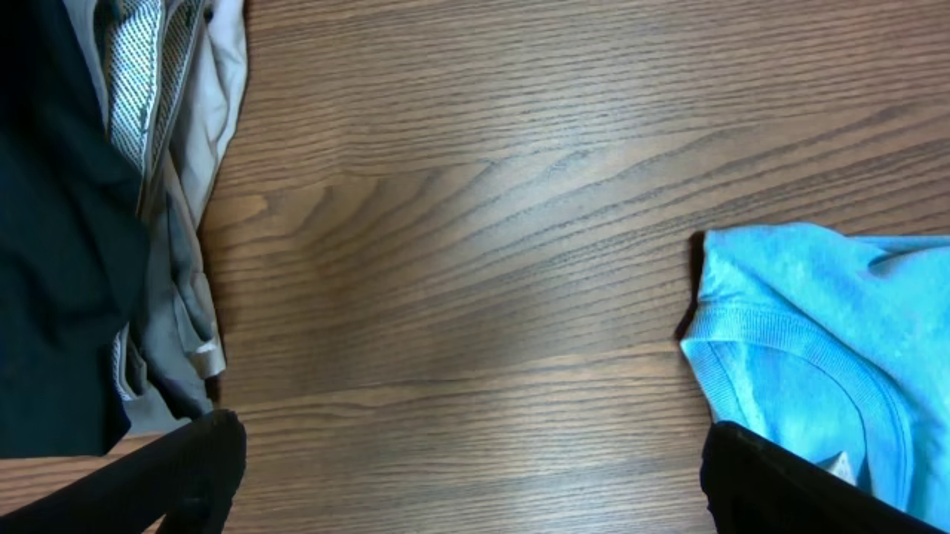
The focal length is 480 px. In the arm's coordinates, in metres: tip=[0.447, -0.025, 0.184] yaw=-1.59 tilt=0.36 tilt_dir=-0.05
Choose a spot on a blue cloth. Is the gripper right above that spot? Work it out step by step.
Blue cloth: pixel (817, 341)
Going straight down, the gripper lands at: (472, 295)
Error right in the image ≈ 0.186 m
Error up in the image ≈ -0.020 m
Image right, in the arm's axes = (cos(yaw), sin(yaw)) = (cos(-1.59), sin(-1.59)) = (-0.019, -1.000)
Image up, in the arm's axes = (-sin(yaw), cos(yaw)) = (1.000, -0.019)
Move = error right · image right + error up · image up = 0.186 · (-0.019, -1.000) + (-0.020) · (1.000, -0.019) = (-0.024, -0.186) m
Target = tip + move = (0.447, -0.025) + (-0.024, -0.186) = (0.423, -0.211) m
Length of the move = √((-0.024)² + (-0.186)²) = 0.188 m
Lined up (within 0.02 m)? 0.188 ≥ 0.02, so no
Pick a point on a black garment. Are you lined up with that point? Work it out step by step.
Black garment: pixel (74, 239)
Going straight down, the gripper lands at: (472, 295)
Error right in the image ≈ -0.137 m
Error up in the image ≈ 0.036 m
Image right, in the arm's axes = (cos(yaw), sin(yaw)) = (cos(-1.59), sin(-1.59)) = (-0.019, -1.000)
Image up, in the arm's axes = (-sin(yaw), cos(yaw)) = (1.000, -0.019)
Move = error right · image right + error up · image up = -0.137 · (-0.019, -1.000) + 0.036 · (1.000, -0.019) = (0.039, 0.136) m
Target = tip + move = (0.447, -0.025) + (0.039, 0.136) = (0.486, 0.111) m
Length of the move = √(0.039² + 0.136²) = 0.141 m
Lined up (within 0.02 m)? 0.141 ≥ 0.02, so no
